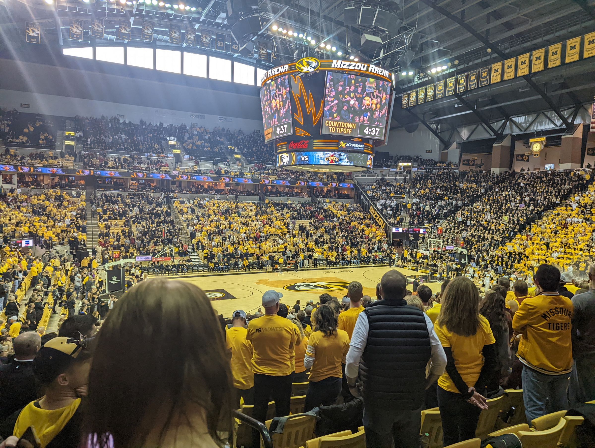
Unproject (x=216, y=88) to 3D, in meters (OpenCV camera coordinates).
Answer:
(-8.65, -14.51, 39.62)

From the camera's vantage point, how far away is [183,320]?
3.37 feet

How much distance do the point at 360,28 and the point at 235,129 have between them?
73.4 feet

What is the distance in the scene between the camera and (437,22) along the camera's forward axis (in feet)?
83.4

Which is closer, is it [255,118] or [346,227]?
[346,227]

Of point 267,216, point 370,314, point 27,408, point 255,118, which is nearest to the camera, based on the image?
point 27,408

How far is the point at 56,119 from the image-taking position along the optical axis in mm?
34094

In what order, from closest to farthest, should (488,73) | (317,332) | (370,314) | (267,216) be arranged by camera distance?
(370,314)
(317,332)
(488,73)
(267,216)

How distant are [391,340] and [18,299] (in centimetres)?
1459

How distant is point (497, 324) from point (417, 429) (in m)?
1.35

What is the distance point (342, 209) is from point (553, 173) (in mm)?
17753

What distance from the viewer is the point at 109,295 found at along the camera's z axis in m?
12.9

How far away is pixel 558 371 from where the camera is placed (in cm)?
366

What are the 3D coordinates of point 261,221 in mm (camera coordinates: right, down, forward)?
(-2900, -181, 30031)

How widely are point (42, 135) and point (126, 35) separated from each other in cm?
1251

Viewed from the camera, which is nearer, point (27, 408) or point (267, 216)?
point (27, 408)

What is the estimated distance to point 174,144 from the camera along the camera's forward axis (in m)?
37.5

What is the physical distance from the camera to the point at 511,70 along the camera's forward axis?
75.5ft

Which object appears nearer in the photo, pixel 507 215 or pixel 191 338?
pixel 191 338

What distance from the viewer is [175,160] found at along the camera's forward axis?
36562 millimetres

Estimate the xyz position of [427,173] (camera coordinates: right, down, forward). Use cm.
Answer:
(1413, -543, 4022)

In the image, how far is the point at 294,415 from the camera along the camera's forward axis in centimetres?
318

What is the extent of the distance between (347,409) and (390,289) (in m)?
1.52
